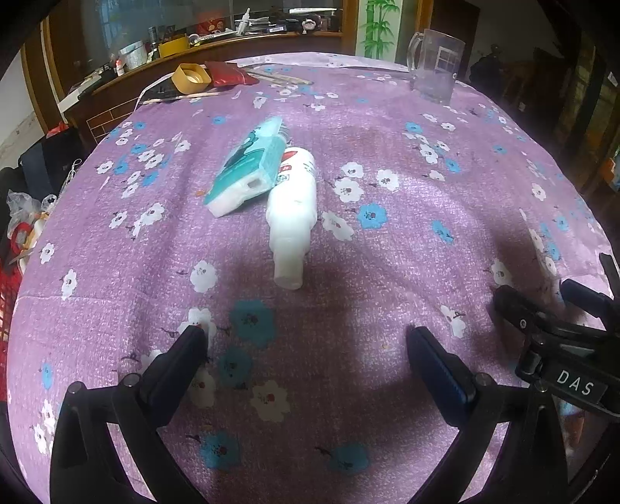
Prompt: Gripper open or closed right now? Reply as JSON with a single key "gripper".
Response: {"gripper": "open"}

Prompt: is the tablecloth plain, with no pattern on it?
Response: no, it has flowers on it

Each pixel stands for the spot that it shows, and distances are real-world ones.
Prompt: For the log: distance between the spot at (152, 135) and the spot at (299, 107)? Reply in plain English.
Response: The distance from the spot at (152, 135) to the spot at (299, 107) is 8 in.

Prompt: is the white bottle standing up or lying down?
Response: lying down

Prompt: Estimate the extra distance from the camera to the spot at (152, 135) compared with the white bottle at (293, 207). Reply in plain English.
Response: The camera's distance to the spot at (152, 135) is greater than its distance to the white bottle at (293, 207) by 4 in.

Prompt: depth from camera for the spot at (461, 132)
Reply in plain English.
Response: From the viewpoint of this photo, the spot at (461, 132) is 10 in away.

